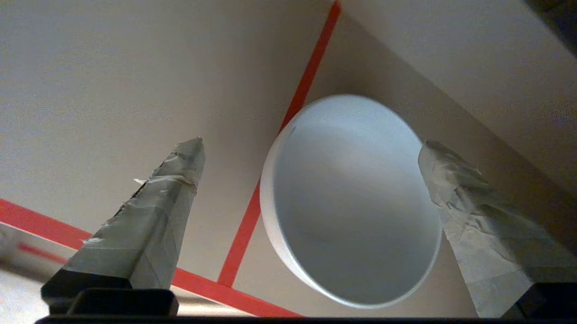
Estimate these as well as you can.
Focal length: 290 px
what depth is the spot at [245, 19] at 0.222 m
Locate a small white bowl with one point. [351, 202]
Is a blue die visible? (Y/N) N
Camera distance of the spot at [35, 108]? 0.150 m
